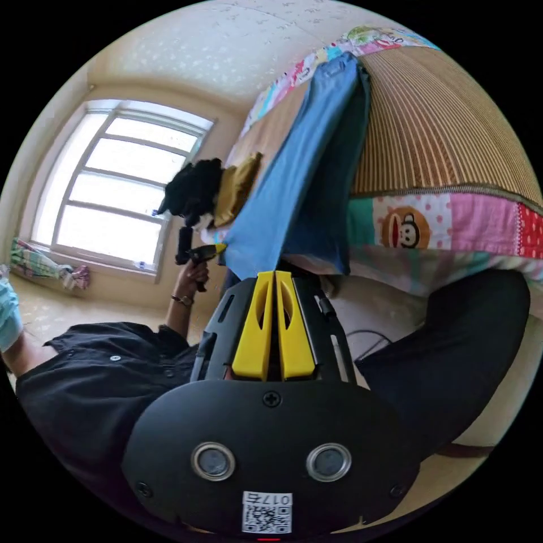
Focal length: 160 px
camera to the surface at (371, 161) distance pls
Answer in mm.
Roughly 186 mm
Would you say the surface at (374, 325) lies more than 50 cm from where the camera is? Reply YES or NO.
YES
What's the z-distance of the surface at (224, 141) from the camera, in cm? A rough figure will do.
Roughly 136 cm
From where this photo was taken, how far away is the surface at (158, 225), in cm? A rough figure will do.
Roughly 139 cm
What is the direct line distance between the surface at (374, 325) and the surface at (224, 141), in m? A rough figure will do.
Roughly 2.15 m
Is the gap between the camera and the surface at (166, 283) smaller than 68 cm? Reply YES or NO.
NO
